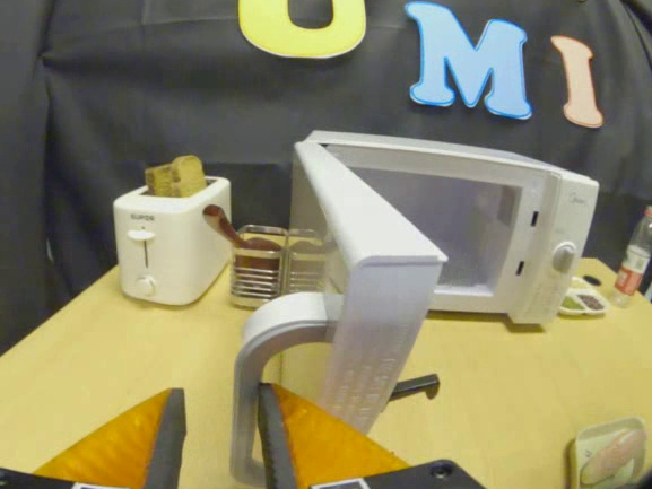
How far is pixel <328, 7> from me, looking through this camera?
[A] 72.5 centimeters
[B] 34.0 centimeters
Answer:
A
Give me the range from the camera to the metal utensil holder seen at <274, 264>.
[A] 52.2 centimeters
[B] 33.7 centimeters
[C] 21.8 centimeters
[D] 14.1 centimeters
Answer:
A
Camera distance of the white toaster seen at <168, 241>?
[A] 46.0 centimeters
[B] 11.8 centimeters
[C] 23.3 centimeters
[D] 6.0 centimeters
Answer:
A
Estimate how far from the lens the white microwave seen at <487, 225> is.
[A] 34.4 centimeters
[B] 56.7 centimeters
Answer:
B
